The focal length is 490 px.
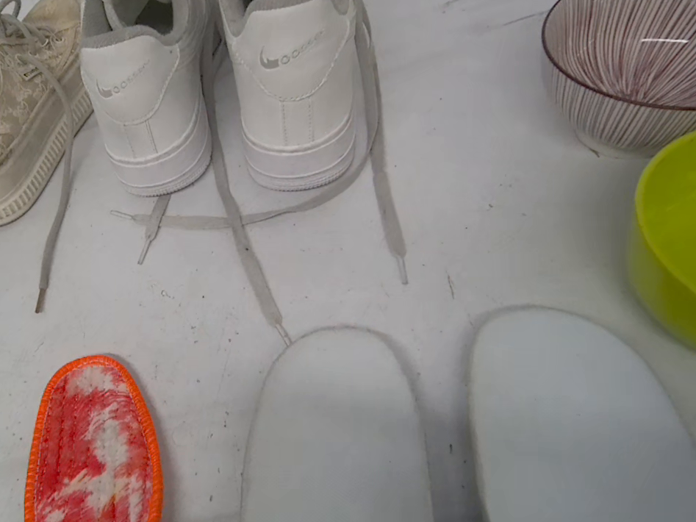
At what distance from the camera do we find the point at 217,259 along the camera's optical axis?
0.319 meters

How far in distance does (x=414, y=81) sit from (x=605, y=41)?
111mm

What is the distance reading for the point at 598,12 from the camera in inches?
14.29

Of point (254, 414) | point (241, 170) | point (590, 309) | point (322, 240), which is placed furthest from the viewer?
point (241, 170)

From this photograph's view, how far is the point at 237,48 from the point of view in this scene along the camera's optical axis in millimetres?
284

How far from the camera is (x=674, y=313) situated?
264 millimetres

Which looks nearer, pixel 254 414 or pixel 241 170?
pixel 254 414

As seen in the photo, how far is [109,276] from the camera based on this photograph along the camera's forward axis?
1.023 ft

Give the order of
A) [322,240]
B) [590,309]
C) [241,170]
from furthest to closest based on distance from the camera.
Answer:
[241,170] > [322,240] > [590,309]

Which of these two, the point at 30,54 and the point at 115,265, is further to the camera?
the point at 30,54

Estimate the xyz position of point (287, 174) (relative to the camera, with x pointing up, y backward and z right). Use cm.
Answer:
(5.2, -32.8, -4.2)

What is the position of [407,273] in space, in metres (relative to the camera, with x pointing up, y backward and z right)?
(-0.008, -0.312, 0.030)

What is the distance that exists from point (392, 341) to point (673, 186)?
146mm

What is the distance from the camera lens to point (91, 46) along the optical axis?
10.30 inches

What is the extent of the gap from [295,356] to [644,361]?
15.2cm

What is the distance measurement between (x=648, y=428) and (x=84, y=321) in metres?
0.292

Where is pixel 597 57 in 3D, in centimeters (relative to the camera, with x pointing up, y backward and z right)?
(11.4, -37.4, 14.2)

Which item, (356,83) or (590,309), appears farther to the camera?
(356,83)

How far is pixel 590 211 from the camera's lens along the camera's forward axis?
1.104 feet

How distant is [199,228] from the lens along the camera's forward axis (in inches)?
13.14

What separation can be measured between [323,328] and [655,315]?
0.147m

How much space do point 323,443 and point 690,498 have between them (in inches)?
5.29

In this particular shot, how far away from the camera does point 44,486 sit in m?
0.220
